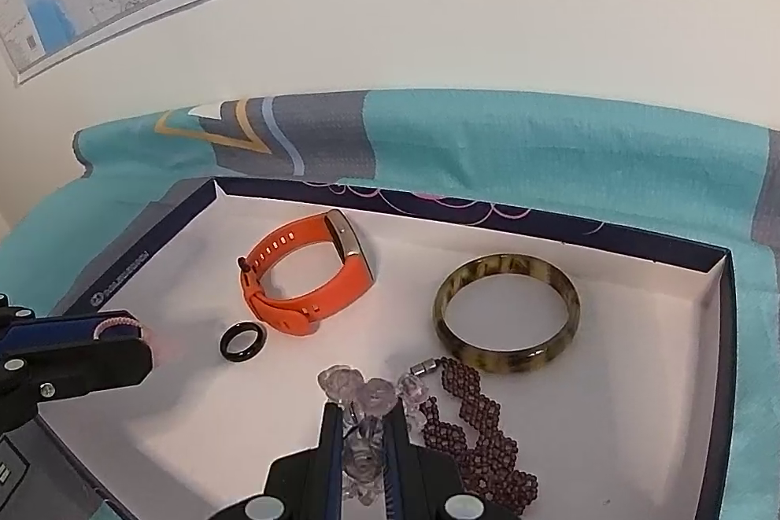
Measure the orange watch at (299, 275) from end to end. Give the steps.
Physical size ≈ 5.9 cm
Edges: (251, 310), (356, 236)
Size in the image = √((356 - 251)² + (310 - 236)²) = 128 px
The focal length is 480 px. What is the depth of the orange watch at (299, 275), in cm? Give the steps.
Distance = focal length × physical size / size in the image = 480 × 5.9 / 128 = 22.1 cm
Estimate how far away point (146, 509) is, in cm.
17.0
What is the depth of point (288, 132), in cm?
34.8
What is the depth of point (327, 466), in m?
0.093
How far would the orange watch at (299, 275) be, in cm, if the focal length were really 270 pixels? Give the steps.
Distance = focal length × physical size / size in the image = 270 × 5.9 / 128 = 12.4 cm
